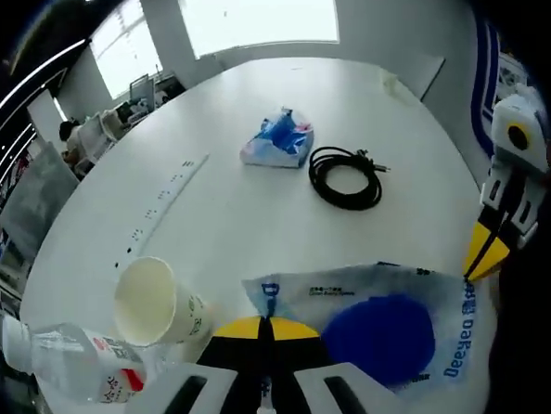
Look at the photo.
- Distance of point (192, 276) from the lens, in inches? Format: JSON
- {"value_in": 8.7}
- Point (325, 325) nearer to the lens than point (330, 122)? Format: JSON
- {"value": true}
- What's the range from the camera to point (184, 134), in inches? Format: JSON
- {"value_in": 19.2}
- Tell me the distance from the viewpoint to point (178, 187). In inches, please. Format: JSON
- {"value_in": 13.2}
